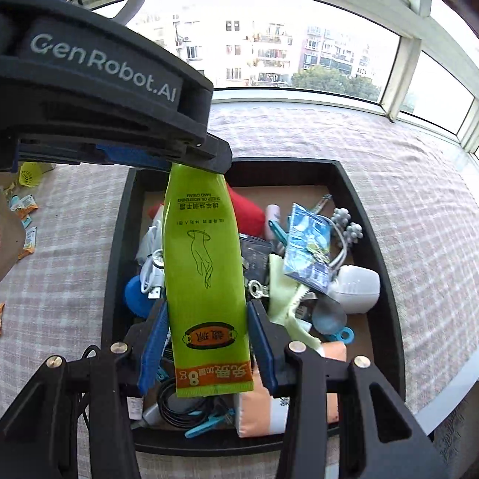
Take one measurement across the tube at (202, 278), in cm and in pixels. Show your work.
True span ≈ 4.1 cm
Endpoints: (165, 282), (242, 275)
Span in pixels = √((242 − 165)² + (282 − 275)²) = 77 px
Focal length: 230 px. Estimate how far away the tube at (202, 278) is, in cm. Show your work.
Depth = focal length × true span ÷ span in pixels = 230 × 4.1 ÷ 77 = 12.2 cm
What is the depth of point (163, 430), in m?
0.18
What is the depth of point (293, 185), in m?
0.33
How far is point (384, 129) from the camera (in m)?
0.43
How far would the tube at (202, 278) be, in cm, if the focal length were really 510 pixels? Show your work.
Depth = focal length × true span ÷ span in pixels = 510 × 4.1 ÷ 77 = 27.2 cm
